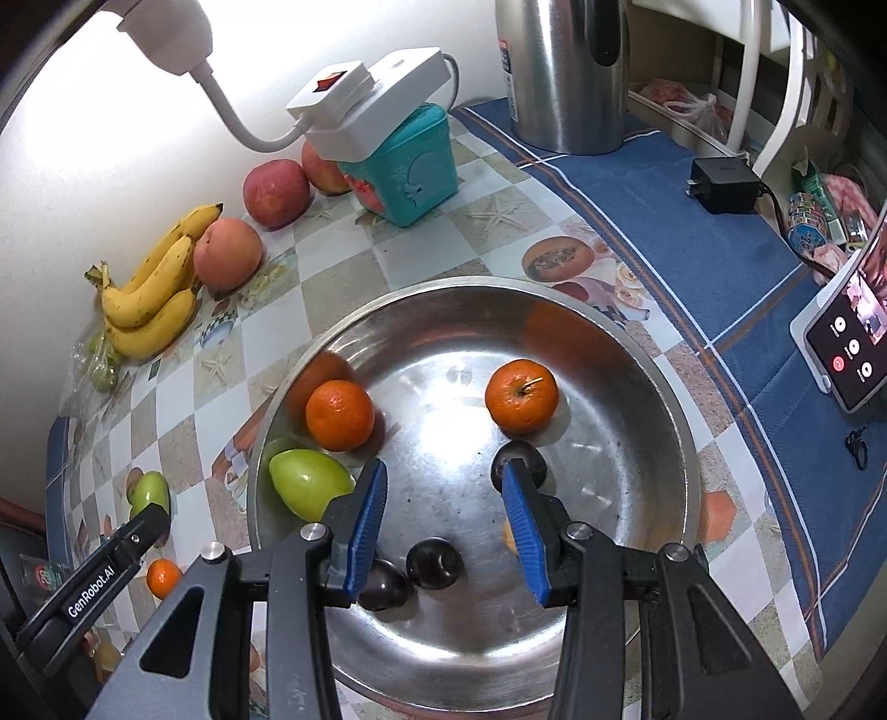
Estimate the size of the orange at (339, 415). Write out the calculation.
Actual size ~ 3.9 cm
Opposite edges: (339, 380), (339, 451)
Size in pixels = 451 - 380 = 71 px
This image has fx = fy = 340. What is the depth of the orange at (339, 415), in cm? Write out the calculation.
Depth = focal length * actual size / size in pixels = 340 * 3.9 / 71 = 18.7 cm
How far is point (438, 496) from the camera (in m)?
0.178
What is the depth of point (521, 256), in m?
0.223
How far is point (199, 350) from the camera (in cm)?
26.5
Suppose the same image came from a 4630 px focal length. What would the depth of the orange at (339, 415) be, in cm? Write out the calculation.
Depth = focal length * actual size / size in pixels = 4630 * 3.9 / 71 = 254.3 cm
